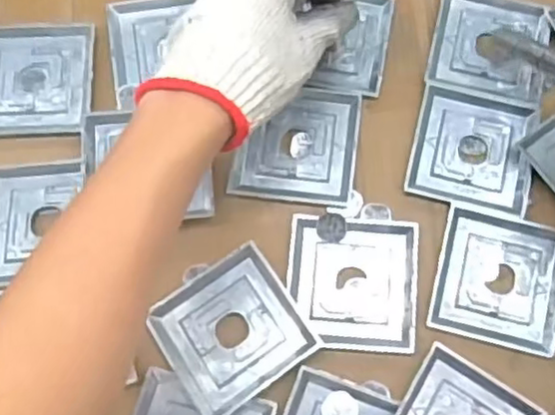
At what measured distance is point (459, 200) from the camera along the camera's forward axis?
0.473 metres

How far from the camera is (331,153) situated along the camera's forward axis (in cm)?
49.1

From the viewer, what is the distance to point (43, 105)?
1.695ft

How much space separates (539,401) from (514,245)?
0.106 m

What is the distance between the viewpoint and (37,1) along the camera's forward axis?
54.2 cm

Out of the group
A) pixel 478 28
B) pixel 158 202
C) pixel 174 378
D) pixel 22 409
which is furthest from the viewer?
pixel 478 28

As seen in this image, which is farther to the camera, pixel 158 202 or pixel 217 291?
pixel 217 291

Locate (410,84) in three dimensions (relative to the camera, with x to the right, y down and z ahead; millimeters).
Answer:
(103, -96, 500)

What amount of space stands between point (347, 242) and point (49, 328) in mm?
238

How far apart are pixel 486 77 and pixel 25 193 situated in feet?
1.168

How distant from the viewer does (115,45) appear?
1.713 feet

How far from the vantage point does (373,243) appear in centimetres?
47.5

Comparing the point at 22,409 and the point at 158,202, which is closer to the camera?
the point at 22,409

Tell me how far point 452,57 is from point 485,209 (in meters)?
0.126

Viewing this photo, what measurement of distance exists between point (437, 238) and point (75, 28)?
0.324 m

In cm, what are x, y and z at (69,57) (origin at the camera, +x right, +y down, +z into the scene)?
(-15.9, -11.7, 52.4)

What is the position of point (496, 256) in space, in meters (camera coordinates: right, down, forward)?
(0.157, 0.035, 0.463)

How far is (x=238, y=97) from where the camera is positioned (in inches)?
14.71

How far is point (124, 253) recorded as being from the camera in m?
0.318

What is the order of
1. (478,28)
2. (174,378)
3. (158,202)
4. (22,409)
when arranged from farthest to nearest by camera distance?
(478,28), (174,378), (158,202), (22,409)

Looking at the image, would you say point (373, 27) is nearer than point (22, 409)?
No

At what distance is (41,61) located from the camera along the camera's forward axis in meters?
0.522

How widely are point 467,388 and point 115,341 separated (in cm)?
25.0
